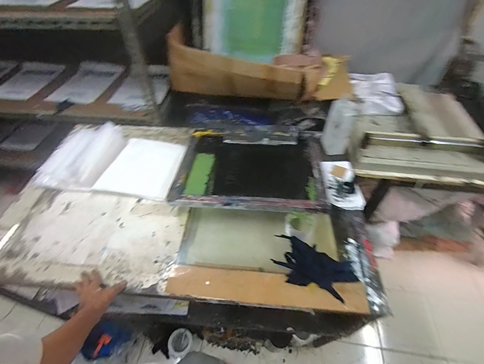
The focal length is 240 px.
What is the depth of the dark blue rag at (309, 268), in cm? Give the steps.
Endpoints: (274, 235), (352, 270)
Real size ≈ 24.0 cm
Size in pixels = √((352 - 274)² + (270 - 235)²) = 85 px
Distance from the camera = focal length × real size / size in pixels = 240 × 24.0 / 85 = 67.8 cm
